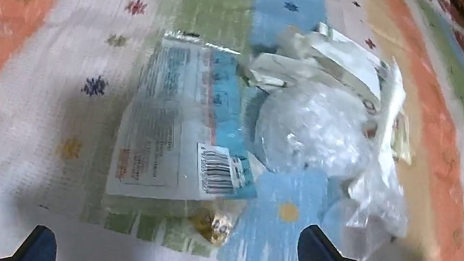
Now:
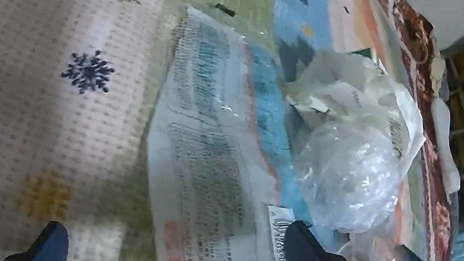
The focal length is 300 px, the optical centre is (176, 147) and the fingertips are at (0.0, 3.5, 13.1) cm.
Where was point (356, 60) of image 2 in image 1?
[291, 38]
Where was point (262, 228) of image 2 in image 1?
[191, 155]
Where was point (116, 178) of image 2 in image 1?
[103, 134]
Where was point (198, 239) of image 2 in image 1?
[134, 155]
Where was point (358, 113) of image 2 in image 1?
[303, 77]
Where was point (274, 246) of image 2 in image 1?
[199, 167]
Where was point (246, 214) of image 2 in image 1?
[174, 145]
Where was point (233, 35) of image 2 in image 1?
[196, 49]
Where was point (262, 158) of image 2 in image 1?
[207, 118]
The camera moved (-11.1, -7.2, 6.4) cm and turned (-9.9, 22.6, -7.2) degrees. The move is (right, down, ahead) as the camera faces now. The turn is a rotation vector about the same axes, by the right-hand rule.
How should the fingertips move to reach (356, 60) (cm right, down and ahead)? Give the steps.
Same point in image 1: (291, 38)
Lens distortion: too large to triangulate
Depth ≈ 18.2 cm
Right of the camera ≈ 13.0 cm
Down from the camera ≈ -6.3 cm
Offset = (right, down, depth) − fingertips = (13.0, -6.3, 18.2) − (0.0, 3.5, 13.1) = (13.0, -9.8, 5.1) cm
Would the fingertips close on that exact spot? no
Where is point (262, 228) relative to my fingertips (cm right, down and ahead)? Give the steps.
Same point in image 1: (191, 155)
Lens distortion: small
Corrected for the turn = (191, 155) rotated by (9.9, -22.6, 7.2) degrees = (70, 95)
Disparity in x = 70 − 262 = -192 px
Pixels from centre = 70 − 176 = -106 px
Depth = (focal length × move right − pixels from centre × move ahead) / disparity = (300 × (-11.1) − (-106) × 6.4) / (-192) = (-3330 − (-678.4)) / (-192) = -2651.6 / (-192) = 13.8 cm
Right of the camera ≈ 4.2 cm
Down from the camera ≈ 4.0 cm
Offset = (right, down, depth) − fingertips = (4.2, 4.0, 13.8) − (0.0, 3.5, 13.1) = (4.2, 0.5, 0.7) cm
Would the fingertips close on that exact spot? maybe
